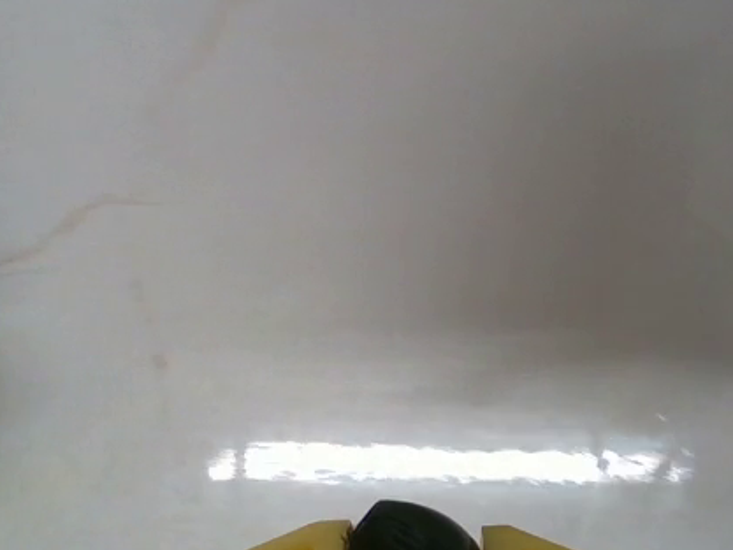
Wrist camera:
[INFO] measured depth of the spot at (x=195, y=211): 138 mm
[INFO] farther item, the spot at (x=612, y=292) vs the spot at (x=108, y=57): the spot at (x=108, y=57)
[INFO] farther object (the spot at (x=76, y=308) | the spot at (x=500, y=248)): the spot at (x=76, y=308)
